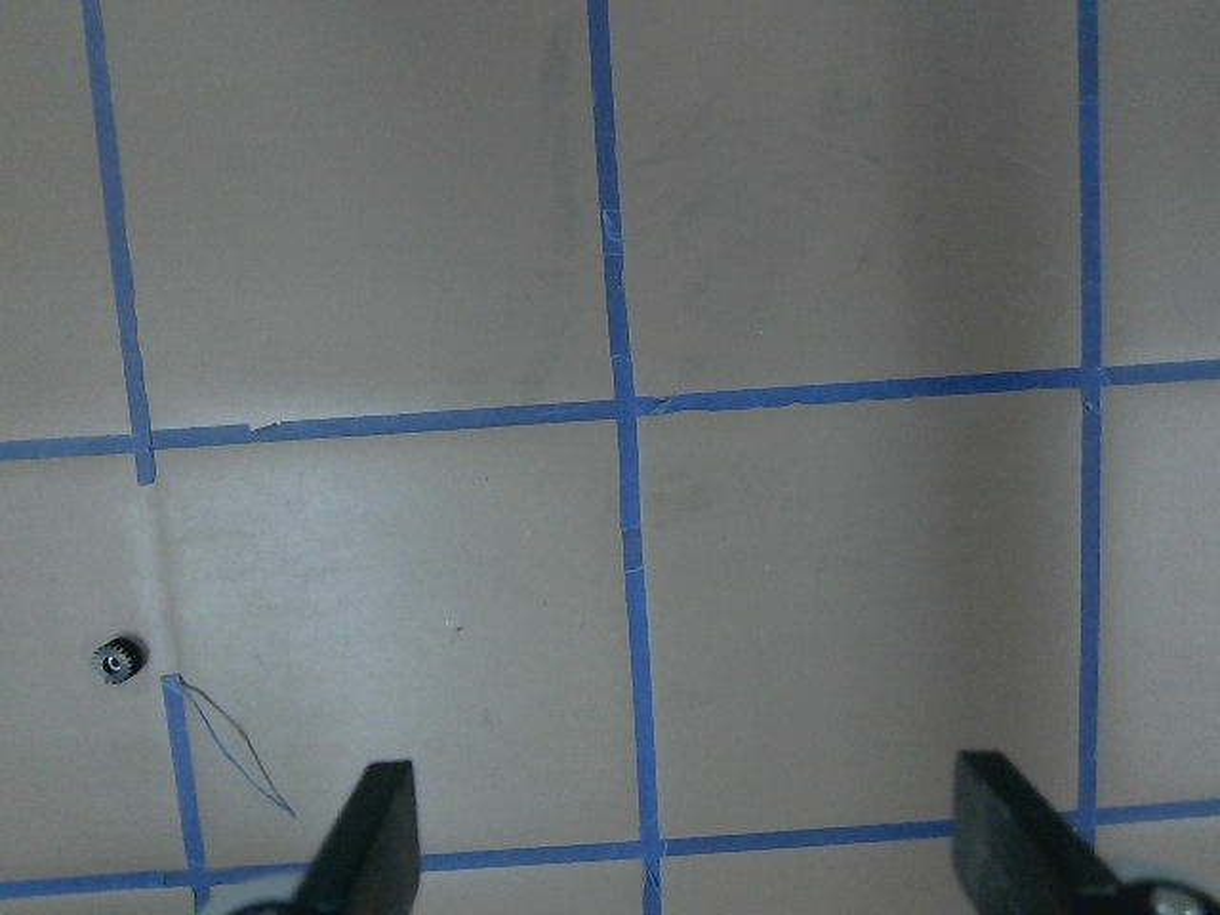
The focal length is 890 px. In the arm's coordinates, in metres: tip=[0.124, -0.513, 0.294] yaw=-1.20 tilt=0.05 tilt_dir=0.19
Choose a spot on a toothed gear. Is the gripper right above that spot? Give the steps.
Toothed gear: at (121, 658)
Going straight down, the gripper lands at: (634, 535)
Gap right in the picture ≈ -0.265 m
Gap up in the picture ≈ -0.056 m
Picture right, in the arm's axes = (cos(yaw), sin(yaw)) = (cos(-1.20), sin(-1.20)) = (0.362, -0.932)
Picture up, in the arm's axes = (-sin(yaw), cos(yaw)) = (0.932, 0.362)
Move = gap right × picture right + gap up × picture up = -0.265 × (0.362, -0.932) + (-0.056) × (0.932, 0.362) = (-0.148, 0.227) m
Goal = tip + move = (0.124, -0.513) + (-0.148, 0.227) = (-0.024, -0.286) m
Distance to move = √((-0.148)² + 0.227²) = 0.271 m
Lined up (within 0.02 m)? 0.271 ≥ 0.02, so no
